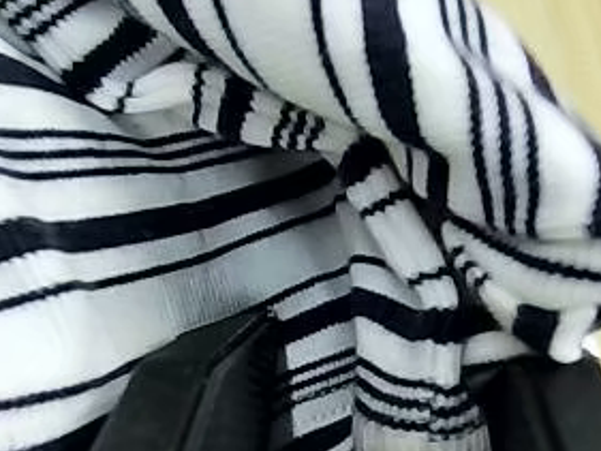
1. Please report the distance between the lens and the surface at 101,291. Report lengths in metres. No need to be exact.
0.09
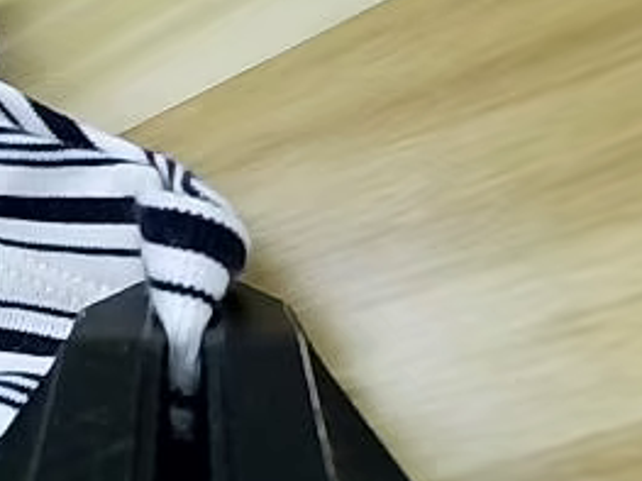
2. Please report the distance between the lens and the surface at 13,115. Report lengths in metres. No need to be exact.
0.11
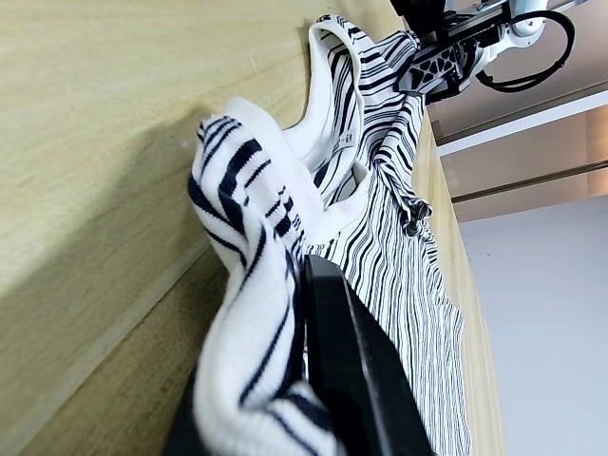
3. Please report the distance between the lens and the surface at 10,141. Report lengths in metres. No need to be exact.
0.06
